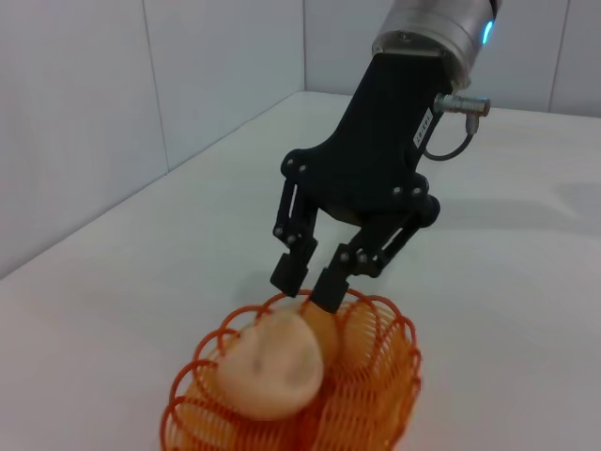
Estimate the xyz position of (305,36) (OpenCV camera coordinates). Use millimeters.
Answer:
(18, -306, 916)

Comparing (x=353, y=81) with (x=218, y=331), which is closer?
(x=218, y=331)

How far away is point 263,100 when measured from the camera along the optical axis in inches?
33.35

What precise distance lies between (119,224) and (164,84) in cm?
17.1

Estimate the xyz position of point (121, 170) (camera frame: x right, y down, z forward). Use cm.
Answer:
(-18.1, -6.0, 60.3)

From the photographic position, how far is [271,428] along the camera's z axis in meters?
0.328

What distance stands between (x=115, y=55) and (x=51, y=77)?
8.0 centimetres

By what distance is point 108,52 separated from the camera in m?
0.548

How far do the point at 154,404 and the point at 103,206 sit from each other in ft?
0.932

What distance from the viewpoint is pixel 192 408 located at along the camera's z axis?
13.35 inches

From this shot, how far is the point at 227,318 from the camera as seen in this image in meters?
0.426

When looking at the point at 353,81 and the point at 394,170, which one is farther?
the point at 353,81

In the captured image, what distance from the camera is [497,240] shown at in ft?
1.733

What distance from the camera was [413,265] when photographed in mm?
495

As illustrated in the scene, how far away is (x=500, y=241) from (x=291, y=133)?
0.352 metres

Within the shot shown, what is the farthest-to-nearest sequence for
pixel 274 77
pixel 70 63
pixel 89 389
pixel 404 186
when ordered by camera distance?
pixel 274 77 > pixel 70 63 > pixel 89 389 > pixel 404 186

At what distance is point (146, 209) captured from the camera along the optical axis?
1.951 feet

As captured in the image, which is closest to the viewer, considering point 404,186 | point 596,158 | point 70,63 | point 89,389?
point 404,186

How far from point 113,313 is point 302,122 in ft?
1.512

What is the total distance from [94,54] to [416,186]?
1.211 feet

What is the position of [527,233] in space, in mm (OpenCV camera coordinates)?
(217, 5, 538)

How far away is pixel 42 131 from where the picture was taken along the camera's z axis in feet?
1.641

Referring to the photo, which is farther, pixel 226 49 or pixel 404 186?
pixel 226 49
